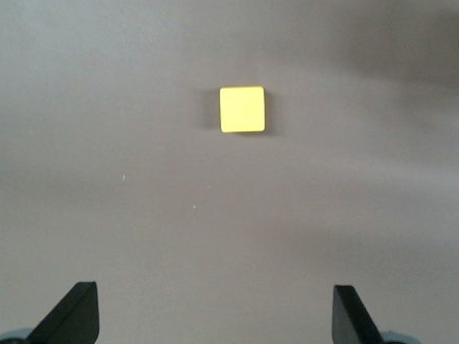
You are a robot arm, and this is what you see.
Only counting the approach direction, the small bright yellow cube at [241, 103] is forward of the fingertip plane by 29.7 centimeters.
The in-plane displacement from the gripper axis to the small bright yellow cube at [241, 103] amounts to 0.9 centimeters right and 7.7 centimeters up.
